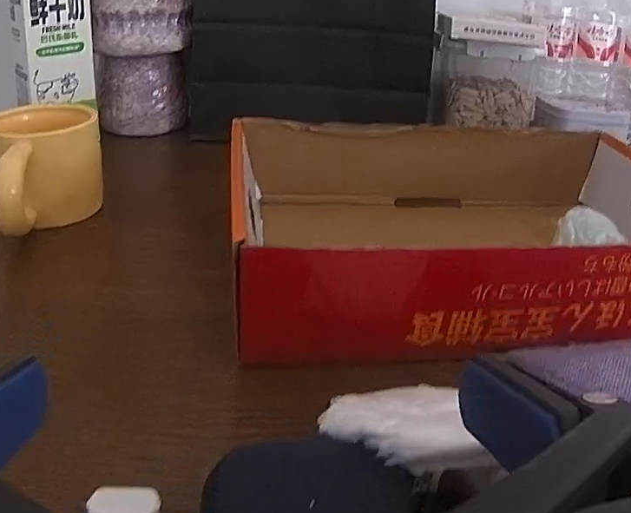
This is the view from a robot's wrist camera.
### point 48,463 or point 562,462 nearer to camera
Between point 48,463 and point 562,462, the one closer to the camera is point 562,462.

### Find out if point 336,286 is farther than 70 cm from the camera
no

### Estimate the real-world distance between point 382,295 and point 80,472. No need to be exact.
The vector from point 382,295 to point 80,472 has a length of 16 cm.

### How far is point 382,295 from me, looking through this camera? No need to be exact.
The camera is separated from point 382,295 by 32 cm.

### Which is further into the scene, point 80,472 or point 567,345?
Ranking point 80,472 and point 567,345 by depth, the farther comes out as point 567,345.

